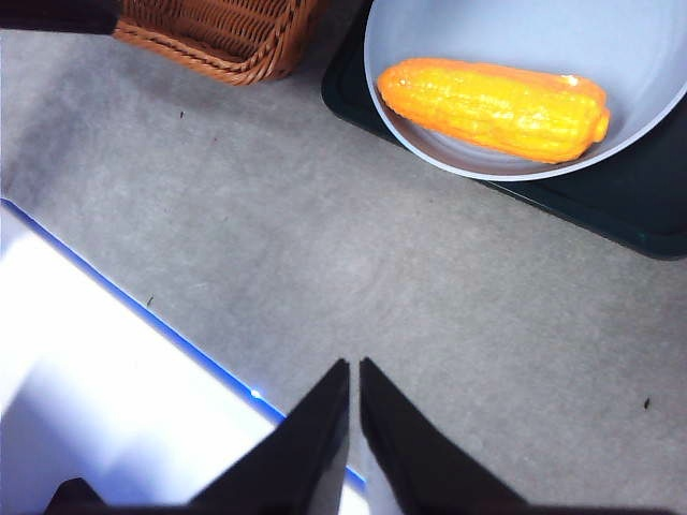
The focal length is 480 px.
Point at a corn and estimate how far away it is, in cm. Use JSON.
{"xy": [532, 115], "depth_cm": 25.9}
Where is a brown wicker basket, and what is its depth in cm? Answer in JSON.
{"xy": [237, 42], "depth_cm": 38.7}
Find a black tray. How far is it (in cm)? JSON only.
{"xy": [628, 197], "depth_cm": 27.6}
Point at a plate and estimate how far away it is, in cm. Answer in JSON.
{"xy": [620, 43], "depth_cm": 28.9}
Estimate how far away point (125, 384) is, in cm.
38.3
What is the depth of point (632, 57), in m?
0.285
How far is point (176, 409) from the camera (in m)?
0.361
